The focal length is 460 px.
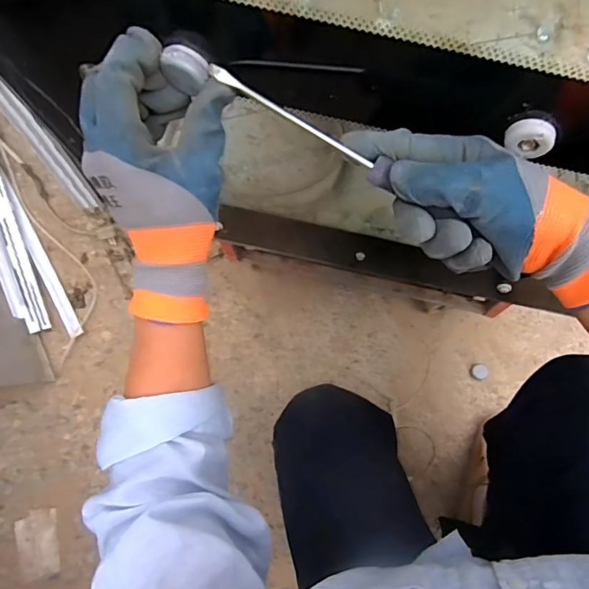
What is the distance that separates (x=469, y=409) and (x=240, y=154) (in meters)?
0.616

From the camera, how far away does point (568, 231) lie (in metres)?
0.265

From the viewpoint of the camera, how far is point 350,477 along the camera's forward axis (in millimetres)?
655

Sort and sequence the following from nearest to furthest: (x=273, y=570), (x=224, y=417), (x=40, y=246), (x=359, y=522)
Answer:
(x=224, y=417) < (x=359, y=522) < (x=273, y=570) < (x=40, y=246)

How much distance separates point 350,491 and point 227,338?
0.431 metres

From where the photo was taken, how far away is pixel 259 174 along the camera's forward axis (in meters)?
0.561

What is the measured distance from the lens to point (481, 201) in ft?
0.875

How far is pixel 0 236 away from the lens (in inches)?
40.58

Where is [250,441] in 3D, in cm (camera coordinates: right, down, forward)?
(-8.3, 29.1, 88.3)

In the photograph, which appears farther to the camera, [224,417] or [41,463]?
[41,463]

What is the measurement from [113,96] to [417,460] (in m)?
0.775

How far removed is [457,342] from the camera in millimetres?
897

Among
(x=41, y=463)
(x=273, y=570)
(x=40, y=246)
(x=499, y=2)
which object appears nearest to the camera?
(x=499, y=2)

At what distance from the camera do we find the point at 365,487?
64.6 cm

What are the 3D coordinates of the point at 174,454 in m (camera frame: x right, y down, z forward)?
(-0.087, 0.121, 0.342)

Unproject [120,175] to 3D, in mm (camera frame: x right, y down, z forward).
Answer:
(-108, -72, 317)

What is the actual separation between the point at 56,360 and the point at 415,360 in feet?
2.356

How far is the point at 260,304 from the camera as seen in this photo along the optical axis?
37.75 inches

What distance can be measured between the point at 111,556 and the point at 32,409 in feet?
2.536

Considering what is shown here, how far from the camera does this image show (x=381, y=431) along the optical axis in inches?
27.16

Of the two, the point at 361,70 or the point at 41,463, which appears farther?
the point at 41,463

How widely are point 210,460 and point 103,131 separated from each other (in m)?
0.239
